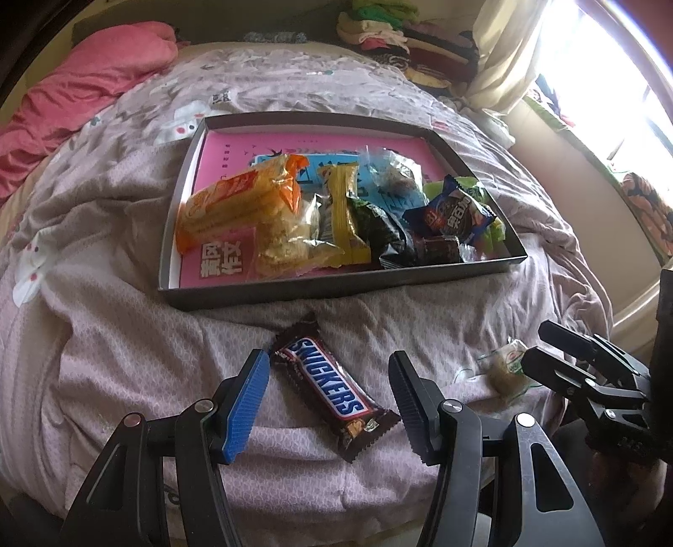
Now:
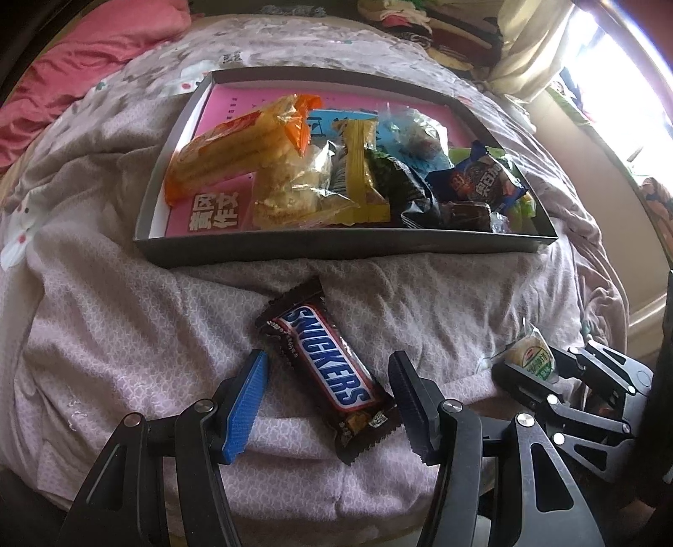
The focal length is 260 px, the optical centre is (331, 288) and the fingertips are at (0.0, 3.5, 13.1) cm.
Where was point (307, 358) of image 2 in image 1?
[310, 379]
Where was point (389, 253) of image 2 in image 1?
[371, 289]
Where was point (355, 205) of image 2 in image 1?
[341, 252]
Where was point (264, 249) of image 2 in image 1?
[267, 294]
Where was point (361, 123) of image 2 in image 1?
[343, 170]
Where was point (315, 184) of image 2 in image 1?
[307, 235]
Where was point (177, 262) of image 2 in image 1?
[195, 306]
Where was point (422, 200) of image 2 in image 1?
[397, 243]
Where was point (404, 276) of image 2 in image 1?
[385, 308]
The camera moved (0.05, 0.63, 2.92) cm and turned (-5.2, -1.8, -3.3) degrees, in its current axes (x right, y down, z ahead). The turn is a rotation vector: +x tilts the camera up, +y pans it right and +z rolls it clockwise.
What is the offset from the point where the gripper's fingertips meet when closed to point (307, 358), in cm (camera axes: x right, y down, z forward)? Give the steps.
In image 1: (310, 379)
Lens distortion: small
Without the rotation = (310, 379) rotated by (5.2, 1.8, 3.3) degrees = (314, 352)
Shift in x = 314 - 307 = 7 px, too small to triangulate
Estimated depth ≈ 11.1 cm
Right of the camera = (x - centre x) * depth / focal length = (307 - 331) * 11.1 / 260 = -1.0 cm
Down from the camera = (y - centre y) * depth / focal length = (358 - 288) * 11.1 / 260 = 3.0 cm
Offset = (right, down, depth) - fingertips = (-1.0, 3.0, 11.1) - (0.0, 3.5, 13.1) = (-1.0, -0.5, -2.0) cm
Between the fingers? yes
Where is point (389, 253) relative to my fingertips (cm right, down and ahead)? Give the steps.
In image 1: (371, 289)
Lens distortion: small
Without the rotation = (371, 289) rotated by (5.2, 1.8, 3.3) degrees = (380, 268)
Shift in y = 268 - 253 = 15 px
Pixels from centre = 268 - 288 = -20 px
Depth = (focal length * move down - pixels from centre * move ahead) / shift = (260 * 0.63 - (-20) * 2.92) / 15 = (163.8 - (-58.4)) / 15 = 222.2 / 15 = 14.8 cm
Right of the camera = (x - centre x) * depth / focal length = (389 - 331) * 14.8 / 260 = 3.3 cm
Down from the camera = (y - centre y) * depth / focal length = (253 - 288) * 14.8 / 260 = -2.0 cm
Offset = (right, down, depth) - fingertips = (3.3, -2.0, 14.8) - (0.0, 3.5, 13.1) = (3.3, -5.5, 1.7) cm
Between the fingers? no
